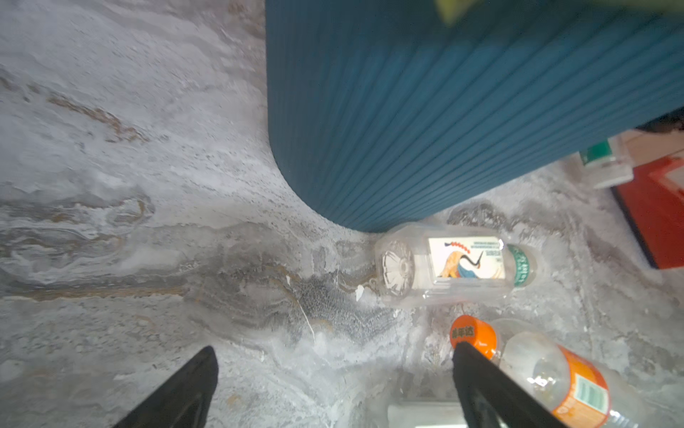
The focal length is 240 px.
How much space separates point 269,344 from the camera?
17.5cm

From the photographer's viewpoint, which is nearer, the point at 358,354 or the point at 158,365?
the point at 158,365

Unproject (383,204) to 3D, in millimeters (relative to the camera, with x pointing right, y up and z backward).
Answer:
(33, 10, -163)

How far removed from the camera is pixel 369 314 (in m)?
0.205

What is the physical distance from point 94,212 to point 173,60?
0.144 metres

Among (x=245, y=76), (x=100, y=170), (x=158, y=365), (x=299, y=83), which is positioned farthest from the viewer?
(x=245, y=76)

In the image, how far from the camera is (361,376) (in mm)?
188

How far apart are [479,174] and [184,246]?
0.644ft

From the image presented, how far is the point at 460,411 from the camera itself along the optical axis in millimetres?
164

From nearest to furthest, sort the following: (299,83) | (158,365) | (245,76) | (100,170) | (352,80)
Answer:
(352,80), (299,83), (158,365), (100,170), (245,76)

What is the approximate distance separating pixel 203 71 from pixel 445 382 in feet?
1.130

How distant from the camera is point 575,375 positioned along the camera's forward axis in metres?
0.179

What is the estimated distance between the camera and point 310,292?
19.6 cm

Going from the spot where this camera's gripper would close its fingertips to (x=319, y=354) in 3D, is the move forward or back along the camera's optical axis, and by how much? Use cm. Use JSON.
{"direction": "forward", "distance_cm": 8.9}

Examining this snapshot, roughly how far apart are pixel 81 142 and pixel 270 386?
0.217m

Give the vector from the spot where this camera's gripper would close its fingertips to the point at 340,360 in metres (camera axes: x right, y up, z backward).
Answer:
(0.005, -0.050, -0.092)

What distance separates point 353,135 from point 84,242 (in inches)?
7.43

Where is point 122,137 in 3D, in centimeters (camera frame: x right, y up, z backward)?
(-16.6, 6.1, -18.7)

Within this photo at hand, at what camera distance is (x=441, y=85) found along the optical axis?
0.080 metres

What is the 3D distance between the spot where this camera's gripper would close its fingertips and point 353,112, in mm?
98

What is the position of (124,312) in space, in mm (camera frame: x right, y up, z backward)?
(-137, -55, -155)

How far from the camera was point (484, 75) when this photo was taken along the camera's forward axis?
0.240 ft

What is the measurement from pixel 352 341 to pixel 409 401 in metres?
0.065

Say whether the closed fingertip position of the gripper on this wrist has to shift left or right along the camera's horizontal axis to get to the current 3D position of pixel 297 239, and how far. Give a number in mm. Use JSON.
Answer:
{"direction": "left", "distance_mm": 31}

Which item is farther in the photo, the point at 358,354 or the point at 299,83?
the point at 358,354

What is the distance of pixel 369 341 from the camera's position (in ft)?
0.650

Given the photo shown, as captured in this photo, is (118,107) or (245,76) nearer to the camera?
(118,107)
